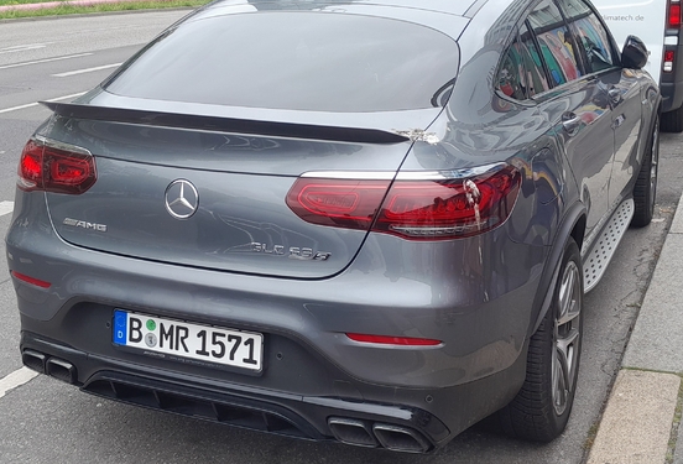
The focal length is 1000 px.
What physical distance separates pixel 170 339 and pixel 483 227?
1.00m

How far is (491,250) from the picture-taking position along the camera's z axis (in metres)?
2.91

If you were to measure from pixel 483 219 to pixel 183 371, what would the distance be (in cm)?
102

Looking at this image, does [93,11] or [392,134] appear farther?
[93,11]

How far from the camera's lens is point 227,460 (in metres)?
3.47

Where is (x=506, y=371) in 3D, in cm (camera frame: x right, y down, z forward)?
(51, 43, 309)

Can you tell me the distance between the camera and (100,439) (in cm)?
362

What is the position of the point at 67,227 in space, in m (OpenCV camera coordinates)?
(-0.88, -0.02, 3.19)

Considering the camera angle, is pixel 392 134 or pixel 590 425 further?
pixel 590 425

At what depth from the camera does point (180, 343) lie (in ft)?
9.94

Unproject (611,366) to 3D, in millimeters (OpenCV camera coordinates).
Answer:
(1151, 574, 4269)

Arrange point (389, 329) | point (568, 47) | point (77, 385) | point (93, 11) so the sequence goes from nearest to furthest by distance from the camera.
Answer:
point (389, 329), point (77, 385), point (568, 47), point (93, 11)

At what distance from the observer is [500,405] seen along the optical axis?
3.17 metres

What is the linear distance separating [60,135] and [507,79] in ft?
5.11

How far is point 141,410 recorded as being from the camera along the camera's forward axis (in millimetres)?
3840

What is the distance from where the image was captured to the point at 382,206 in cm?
279

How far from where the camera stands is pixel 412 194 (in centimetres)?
279

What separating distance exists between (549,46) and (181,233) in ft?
6.37

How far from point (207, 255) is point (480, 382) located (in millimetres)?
898

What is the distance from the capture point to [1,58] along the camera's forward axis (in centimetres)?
1696

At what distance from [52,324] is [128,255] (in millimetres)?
389

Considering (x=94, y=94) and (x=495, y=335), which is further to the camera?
(x=94, y=94)

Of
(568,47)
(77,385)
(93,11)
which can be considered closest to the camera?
(77,385)
